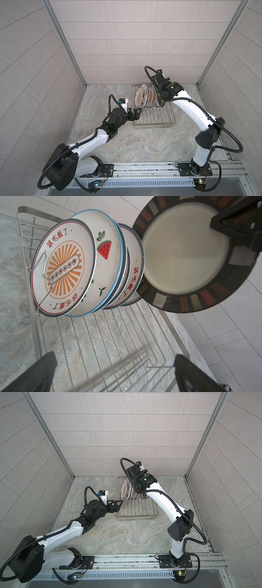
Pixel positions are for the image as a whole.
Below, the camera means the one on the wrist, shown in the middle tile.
nearer to end effector the prongs seen at (44, 265) vs the plates seen at (65, 268):
plates
fingertip-to-dark mosaic-rimmed plate seen at (184, 252) displacement (centimetres):
right by 13.9, then up by 3.3, then forward by 18.3
